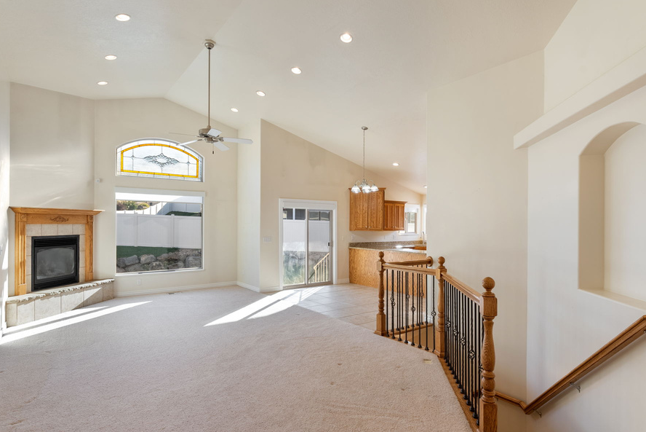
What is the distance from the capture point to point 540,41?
13.3ft

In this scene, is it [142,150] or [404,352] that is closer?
[404,352]

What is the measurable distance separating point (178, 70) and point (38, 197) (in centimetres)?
319

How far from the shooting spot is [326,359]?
3689mm

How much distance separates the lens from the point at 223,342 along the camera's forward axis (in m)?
4.22

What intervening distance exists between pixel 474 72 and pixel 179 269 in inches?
262

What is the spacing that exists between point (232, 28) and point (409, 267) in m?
3.88

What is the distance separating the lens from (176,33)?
4.75 m

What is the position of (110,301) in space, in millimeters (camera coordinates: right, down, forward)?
(-4027, 1620, 6476)

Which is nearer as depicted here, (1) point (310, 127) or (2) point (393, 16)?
(2) point (393, 16)

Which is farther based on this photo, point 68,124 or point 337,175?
point 337,175

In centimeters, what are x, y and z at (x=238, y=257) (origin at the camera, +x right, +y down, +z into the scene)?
(-200, 99, 820)

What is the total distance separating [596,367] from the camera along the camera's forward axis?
2.89m

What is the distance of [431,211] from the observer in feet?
17.2

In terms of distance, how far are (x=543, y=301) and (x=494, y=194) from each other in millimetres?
1392

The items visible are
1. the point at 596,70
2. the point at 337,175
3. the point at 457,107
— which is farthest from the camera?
the point at 337,175

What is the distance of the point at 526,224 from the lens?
4.17 meters

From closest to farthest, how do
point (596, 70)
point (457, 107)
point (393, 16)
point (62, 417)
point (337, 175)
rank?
point (62, 417) < point (596, 70) < point (393, 16) < point (457, 107) < point (337, 175)

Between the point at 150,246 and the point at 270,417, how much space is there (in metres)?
5.77

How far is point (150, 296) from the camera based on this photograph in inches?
273

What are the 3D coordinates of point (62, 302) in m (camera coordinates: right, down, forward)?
(-4.36, 1.46, 5.70)

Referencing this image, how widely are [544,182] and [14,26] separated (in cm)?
618

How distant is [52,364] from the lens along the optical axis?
356 centimetres
